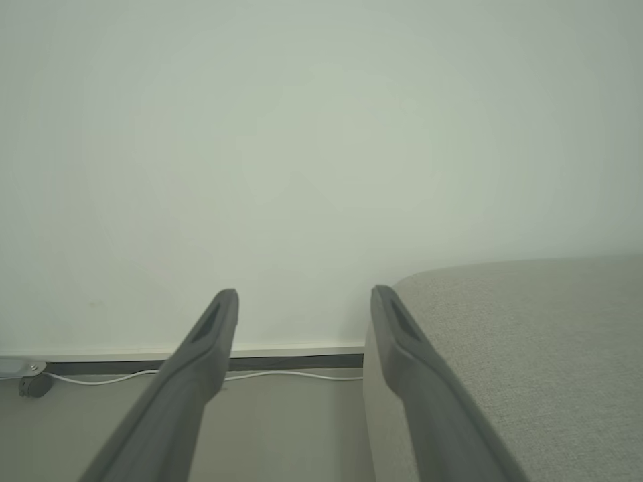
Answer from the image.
Tell me the distance between the camera and the point at (569, 212). No need to be exact.
604 mm

Depth reading at the point at (232, 434)? No need to be exact.
621 mm

How far is the point at (467, 185) from where the picture was taken? No need to be exact.
578 mm

how far the point at (259, 148) from the point at (599, 280)
No need to be exact.
496 mm

what's the real distance the point at (569, 212) to the point at (232, 434)
No need to be exact.
753 mm

I'd like to know which is nearer the camera: the point at (91, 313) or the point at (259, 148).
the point at (259, 148)

